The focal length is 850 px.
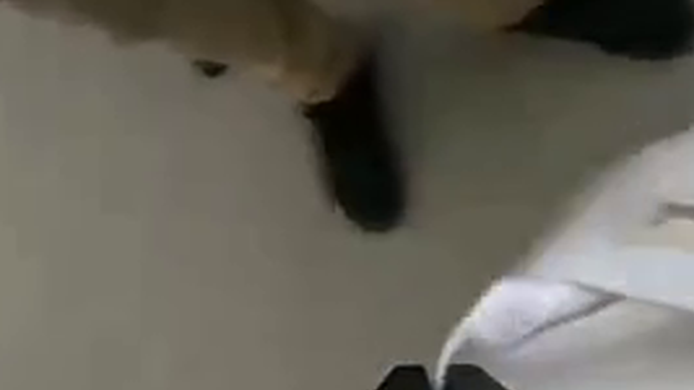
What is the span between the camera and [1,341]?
1.190m

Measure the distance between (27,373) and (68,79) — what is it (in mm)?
421

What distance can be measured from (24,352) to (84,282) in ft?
0.450

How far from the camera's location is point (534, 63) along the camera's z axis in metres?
0.931

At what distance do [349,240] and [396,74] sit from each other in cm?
20.4

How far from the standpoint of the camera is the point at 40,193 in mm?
1219

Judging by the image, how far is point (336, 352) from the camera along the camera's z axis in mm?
951

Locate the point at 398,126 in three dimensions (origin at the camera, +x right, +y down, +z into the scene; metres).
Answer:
(0.061, -0.078, 0.988)

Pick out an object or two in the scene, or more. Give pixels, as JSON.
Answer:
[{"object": "white shirt", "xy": [461, 349]}]

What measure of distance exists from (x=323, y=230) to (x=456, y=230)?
164 mm

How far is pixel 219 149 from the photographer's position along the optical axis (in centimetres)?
109.2

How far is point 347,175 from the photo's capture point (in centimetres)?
98.4

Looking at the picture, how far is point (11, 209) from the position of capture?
1239 millimetres

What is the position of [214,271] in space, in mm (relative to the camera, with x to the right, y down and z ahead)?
(-164, 97, 1054)

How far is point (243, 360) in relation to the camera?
1.004 meters
